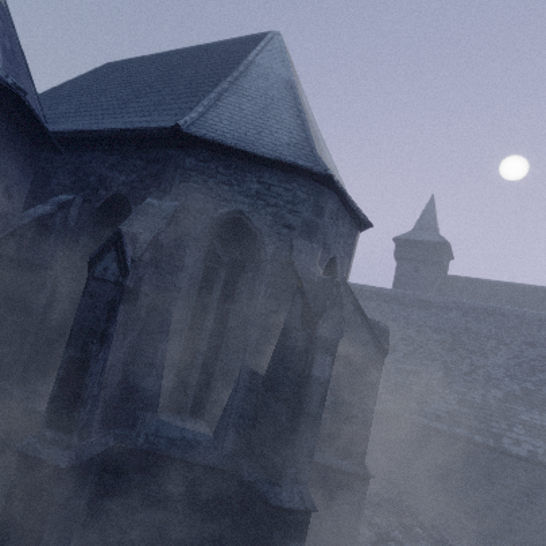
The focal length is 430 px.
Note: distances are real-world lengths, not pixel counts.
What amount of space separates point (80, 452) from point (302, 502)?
3.16 metres

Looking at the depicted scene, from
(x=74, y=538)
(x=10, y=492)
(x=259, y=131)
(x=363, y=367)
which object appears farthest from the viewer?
(x=363, y=367)

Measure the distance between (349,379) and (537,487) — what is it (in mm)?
10662

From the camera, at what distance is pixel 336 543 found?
9152mm

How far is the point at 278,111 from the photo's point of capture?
8859mm

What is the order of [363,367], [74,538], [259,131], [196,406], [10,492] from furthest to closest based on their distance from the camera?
[363,367]
[259,131]
[196,406]
[74,538]
[10,492]

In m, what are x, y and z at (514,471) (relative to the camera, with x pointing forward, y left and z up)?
(16.39, -8.20, -6.76)

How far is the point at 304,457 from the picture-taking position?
6.60 metres

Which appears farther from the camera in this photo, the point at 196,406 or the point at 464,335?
the point at 464,335

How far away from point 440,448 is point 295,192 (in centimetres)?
1383

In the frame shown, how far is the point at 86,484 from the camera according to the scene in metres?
6.07

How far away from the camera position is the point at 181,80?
32.5ft

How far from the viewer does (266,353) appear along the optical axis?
7.38m

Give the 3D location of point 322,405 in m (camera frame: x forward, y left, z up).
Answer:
(6.79, -0.71, -1.97)

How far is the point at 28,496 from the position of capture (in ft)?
17.2

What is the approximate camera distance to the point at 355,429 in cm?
960

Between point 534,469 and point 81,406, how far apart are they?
16236 millimetres

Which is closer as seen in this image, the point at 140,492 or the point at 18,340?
the point at 140,492

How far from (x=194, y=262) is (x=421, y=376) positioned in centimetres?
1537

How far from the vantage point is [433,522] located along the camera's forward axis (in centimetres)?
1407

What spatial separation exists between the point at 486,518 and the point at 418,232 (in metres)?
25.2

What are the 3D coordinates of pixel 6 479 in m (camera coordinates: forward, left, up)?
(6.64, 4.26, -3.26)

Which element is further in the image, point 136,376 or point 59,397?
point 136,376
